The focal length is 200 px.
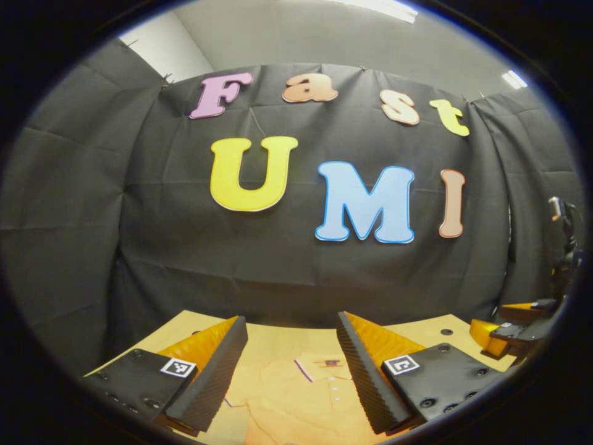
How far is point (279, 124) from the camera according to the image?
745 millimetres

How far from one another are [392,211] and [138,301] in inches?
51.33

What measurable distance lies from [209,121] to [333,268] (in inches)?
36.44

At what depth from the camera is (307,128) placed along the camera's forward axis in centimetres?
73.4

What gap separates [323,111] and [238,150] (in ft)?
1.35

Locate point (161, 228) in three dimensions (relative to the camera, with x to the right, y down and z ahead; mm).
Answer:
(-606, 26, 740)

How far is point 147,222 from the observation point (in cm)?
74.6

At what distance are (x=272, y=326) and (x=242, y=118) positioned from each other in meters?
1.01

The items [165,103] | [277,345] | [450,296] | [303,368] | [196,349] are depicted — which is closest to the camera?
[196,349]

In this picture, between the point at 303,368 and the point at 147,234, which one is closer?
the point at 303,368

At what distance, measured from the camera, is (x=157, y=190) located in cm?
75.5

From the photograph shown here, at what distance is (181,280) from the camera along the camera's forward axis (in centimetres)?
71.9

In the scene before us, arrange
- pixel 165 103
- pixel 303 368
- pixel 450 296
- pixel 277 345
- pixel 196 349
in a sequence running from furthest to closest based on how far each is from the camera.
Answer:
1. pixel 165 103
2. pixel 450 296
3. pixel 277 345
4. pixel 303 368
5. pixel 196 349

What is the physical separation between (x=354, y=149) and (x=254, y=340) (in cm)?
86.1

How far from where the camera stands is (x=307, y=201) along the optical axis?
711 millimetres

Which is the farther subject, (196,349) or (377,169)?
(377,169)

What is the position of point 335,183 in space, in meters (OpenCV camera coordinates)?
(0.141, -0.163, 0.700)

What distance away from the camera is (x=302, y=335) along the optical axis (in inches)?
23.04

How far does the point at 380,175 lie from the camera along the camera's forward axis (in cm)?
68.9

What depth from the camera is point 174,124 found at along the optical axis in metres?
0.78

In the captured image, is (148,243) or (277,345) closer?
(277,345)

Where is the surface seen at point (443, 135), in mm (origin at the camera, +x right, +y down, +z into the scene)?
(714, -484, 665)

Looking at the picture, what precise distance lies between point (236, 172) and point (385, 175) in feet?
1.92
